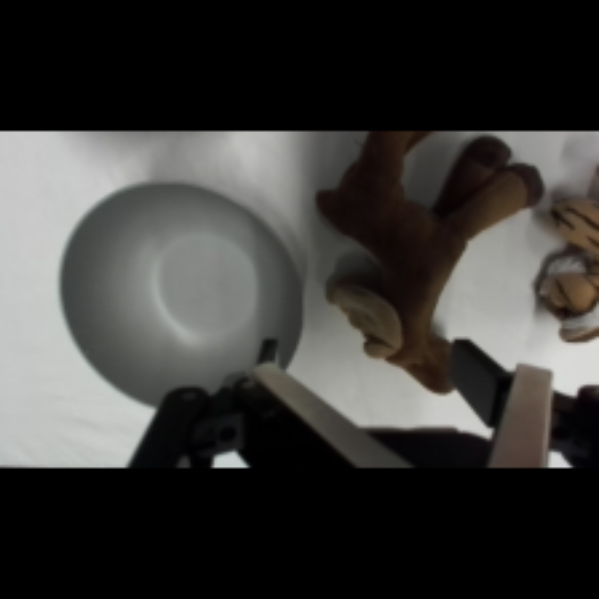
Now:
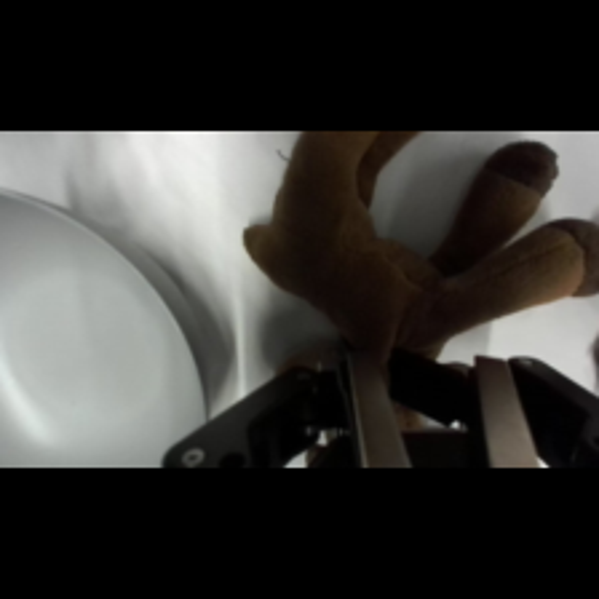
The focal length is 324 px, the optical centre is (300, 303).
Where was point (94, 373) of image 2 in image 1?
[214, 290]
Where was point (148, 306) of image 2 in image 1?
[250, 247]
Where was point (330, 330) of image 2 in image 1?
[364, 262]
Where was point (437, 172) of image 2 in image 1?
[436, 157]
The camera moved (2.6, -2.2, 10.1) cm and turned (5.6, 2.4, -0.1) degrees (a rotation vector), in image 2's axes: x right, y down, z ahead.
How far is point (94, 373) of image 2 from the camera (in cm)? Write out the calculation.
Same point in image 1: (214, 290)
Lens distortion: small
Without the rotation = (214, 290) rotated by (-5.6, -2.4, 0.1) degrees = (199, 322)
Disparity in x = 199 - 94 = 105 px
Pixels from centre = 199 - 300 = -101 px
Depth = (focal length × move right - pixels from centre × move ahead) / disparity = (324 × 2.6 - (-101) × 10.1) / 105 = (842.4 - (-1020.1)) / 105 = 1862.5 / 105 = 17.7 cm
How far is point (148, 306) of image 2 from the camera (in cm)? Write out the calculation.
Same point in image 1: (250, 247)
Lens distortion: small
Without the rotation = (250, 247) rotated by (-5.6, -2.4, 0.1) degrees = (237, 279)
Disparity in x = 237 - 148 = 89 px
Pixels from centre = 237 - 300 = -63 px
Depth = (focal length × move right - pixels from centre × move ahead) / disparity = (324 × 2.6 - (-63) × 10.1) / 89 = (842.4 - (-636.3)) / 89 = 1478.7 / 89 = 16.6 cm
